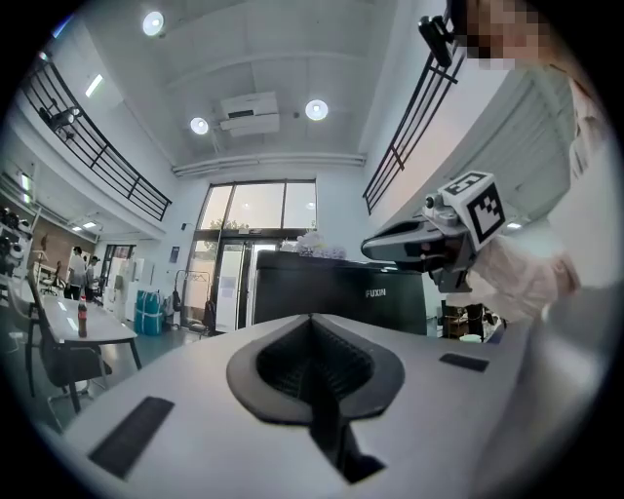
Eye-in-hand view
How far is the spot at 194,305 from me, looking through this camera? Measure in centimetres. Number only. 297
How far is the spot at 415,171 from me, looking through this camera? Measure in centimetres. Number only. 166
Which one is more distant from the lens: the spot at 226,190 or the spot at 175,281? spot at 226,190
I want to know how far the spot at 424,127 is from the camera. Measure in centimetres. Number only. 136
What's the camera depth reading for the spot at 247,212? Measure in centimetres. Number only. 396
